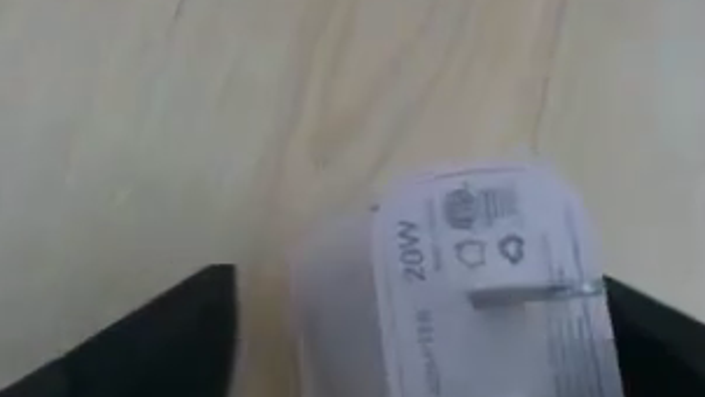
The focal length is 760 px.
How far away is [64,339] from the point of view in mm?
109

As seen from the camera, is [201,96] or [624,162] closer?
[201,96]

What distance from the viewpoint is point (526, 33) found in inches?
5.64

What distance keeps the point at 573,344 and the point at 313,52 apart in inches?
2.69

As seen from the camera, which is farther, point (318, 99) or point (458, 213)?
point (318, 99)

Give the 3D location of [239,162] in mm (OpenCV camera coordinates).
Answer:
(-18, -6, 121)

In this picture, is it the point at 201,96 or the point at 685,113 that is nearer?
the point at 201,96

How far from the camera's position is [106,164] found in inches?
4.52

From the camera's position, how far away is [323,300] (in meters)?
0.100

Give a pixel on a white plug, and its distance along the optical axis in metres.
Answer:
[475, 356], 0.080 metres

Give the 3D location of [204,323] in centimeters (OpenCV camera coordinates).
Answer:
(-1.7, 1.4, 8.8)

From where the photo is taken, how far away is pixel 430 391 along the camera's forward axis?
0.078 meters

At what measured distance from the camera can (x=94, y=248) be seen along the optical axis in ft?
0.368

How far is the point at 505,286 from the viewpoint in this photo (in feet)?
0.272

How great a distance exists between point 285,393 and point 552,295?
5.1cm

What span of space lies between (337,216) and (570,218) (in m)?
0.046

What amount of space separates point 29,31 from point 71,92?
1.2cm

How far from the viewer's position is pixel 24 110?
112mm
